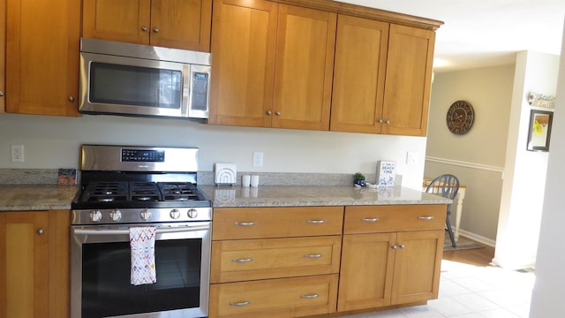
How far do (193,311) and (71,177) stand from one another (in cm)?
117

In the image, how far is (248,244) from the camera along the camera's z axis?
96.6 inches

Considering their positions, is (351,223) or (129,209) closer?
(129,209)

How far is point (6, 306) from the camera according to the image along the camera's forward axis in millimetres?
2076

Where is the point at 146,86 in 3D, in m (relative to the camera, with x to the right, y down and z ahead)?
(-0.82, -0.44, 2.42)

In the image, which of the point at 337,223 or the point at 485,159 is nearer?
the point at 337,223

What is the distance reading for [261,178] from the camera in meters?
3.06

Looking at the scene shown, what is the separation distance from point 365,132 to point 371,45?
65 centimetres

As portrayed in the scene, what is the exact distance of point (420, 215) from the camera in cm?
289

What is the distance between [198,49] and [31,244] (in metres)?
1.44

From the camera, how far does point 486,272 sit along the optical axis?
13.3ft

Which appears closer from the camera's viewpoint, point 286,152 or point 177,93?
point 177,93

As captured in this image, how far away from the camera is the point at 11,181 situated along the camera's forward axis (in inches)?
99.3

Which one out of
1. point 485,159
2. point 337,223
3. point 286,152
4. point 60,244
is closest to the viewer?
point 60,244

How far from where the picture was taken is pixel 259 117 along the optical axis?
8.95 feet

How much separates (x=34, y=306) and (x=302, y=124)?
192 cm

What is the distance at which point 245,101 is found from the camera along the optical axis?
268cm

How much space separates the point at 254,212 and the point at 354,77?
126 cm

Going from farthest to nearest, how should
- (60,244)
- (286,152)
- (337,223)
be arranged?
(286,152), (337,223), (60,244)

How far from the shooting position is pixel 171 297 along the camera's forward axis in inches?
92.0

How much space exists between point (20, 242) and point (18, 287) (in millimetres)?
239

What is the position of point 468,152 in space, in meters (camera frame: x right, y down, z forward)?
(2.53, -0.09, 5.46)

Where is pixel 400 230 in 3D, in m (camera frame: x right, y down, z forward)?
(0.83, 0.51, 2.84)
